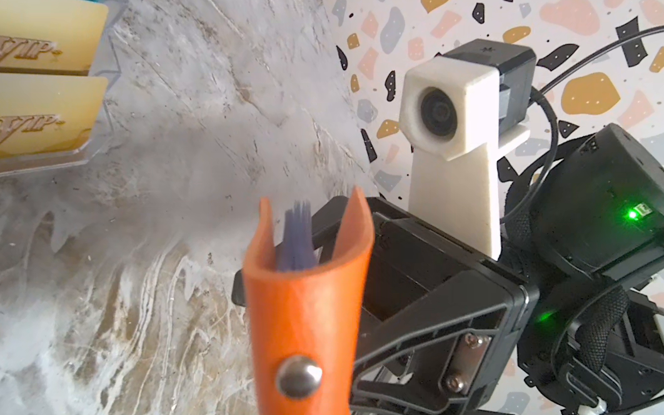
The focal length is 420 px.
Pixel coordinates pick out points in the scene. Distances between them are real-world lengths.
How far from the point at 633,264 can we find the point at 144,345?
27.5 centimetres

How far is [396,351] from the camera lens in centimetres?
15.3

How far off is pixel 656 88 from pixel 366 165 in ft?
1.266

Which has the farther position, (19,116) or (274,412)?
(19,116)

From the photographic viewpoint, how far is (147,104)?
0.998 feet

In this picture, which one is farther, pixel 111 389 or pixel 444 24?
pixel 444 24

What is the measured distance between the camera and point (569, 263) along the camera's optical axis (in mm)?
230

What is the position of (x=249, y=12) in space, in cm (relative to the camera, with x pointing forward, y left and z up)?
(45.9, 9.0, 19.3)

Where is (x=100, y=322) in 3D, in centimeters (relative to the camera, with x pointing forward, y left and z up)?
(23.2, 13.6, -6.3)

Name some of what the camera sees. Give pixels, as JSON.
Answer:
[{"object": "bluish sleeves", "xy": [297, 232]}]

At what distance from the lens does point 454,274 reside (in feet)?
0.609

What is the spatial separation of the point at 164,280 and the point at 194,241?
40 mm

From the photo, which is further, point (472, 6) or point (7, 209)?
point (472, 6)

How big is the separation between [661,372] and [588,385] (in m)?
0.044

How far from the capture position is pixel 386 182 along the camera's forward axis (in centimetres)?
73.6

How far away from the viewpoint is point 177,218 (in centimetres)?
30.1

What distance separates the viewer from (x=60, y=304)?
215 mm

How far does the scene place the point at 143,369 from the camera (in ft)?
0.814
